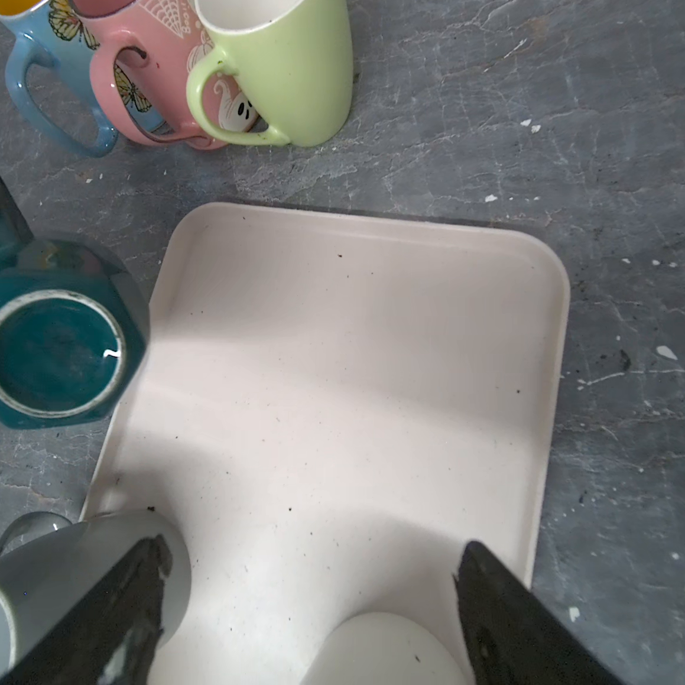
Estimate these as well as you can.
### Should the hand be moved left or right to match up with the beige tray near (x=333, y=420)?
right

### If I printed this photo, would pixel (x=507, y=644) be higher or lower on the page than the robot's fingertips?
lower

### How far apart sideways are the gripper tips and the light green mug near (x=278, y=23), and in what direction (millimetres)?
left: 13mm

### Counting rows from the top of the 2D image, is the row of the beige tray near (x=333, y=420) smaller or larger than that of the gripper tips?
smaller

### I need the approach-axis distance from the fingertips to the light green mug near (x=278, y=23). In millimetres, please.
189mm

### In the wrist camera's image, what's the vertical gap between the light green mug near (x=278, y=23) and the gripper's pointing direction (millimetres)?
up: 127mm

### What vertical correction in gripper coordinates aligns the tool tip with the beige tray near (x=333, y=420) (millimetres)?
down: 71mm

